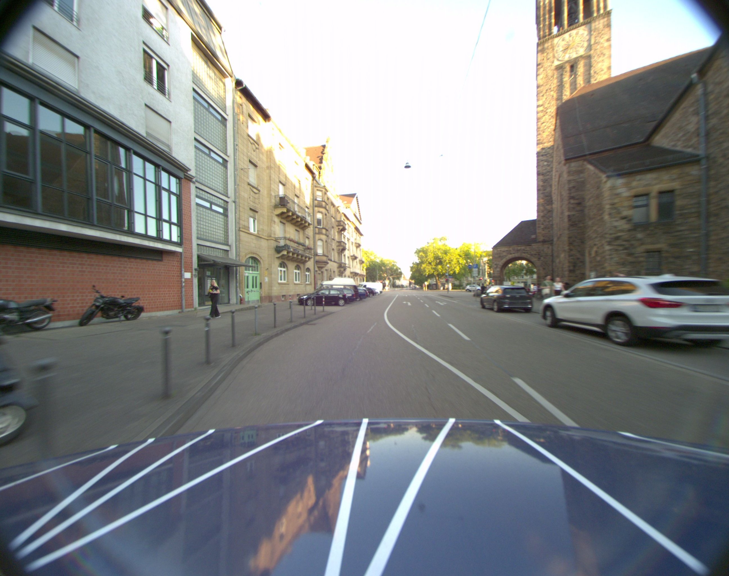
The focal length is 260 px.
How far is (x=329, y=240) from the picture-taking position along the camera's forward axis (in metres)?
38.9

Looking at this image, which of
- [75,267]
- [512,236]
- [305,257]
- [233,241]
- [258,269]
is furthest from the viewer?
[512,236]

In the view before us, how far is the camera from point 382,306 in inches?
819

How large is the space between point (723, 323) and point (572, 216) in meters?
17.7

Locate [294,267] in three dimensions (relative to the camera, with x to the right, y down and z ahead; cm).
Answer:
(-717, -233, 2563)

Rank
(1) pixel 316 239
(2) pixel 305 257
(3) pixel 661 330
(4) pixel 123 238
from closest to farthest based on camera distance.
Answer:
1. (3) pixel 661 330
2. (4) pixel 123 238
3. (2) pixel 305 257
4. (1) pixel 316 239

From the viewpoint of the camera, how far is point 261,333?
9.02 metres

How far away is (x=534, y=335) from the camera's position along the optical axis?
7872mm

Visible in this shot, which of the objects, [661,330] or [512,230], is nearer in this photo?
[661,330]

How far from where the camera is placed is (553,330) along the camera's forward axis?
834 cm

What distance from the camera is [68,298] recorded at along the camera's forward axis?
28.7 feet

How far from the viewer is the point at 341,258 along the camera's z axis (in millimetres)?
46453

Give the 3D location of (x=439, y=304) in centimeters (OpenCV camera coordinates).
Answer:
(630, 116, 2189)

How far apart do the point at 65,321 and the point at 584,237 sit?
28397mm

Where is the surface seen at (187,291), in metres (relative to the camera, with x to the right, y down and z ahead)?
(-9.43, 0.03, 13.49)

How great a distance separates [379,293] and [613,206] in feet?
124

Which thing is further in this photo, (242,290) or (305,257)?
(305,257)

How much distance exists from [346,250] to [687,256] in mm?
39637

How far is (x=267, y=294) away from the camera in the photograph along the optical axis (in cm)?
2130

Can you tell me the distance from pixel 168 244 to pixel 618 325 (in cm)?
1637

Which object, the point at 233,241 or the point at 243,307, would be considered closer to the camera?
the point at 243,307

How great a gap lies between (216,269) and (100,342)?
36.5ft

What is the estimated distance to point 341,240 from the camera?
46698 millimetres
